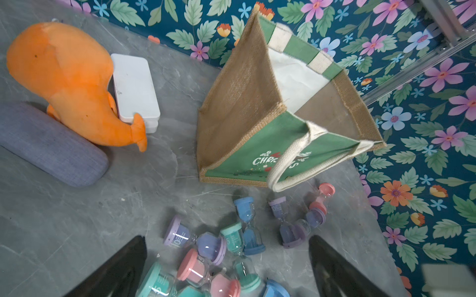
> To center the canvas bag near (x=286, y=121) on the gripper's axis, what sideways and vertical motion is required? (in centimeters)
Right: 6.5 cm; up: 2.9 cm.
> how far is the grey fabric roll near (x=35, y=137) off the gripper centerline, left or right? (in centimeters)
Left: 26.8 cm.
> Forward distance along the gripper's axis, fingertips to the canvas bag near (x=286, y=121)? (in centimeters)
~12.2 cm.
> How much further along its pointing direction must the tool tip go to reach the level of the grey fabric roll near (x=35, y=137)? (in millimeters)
~148 mm.
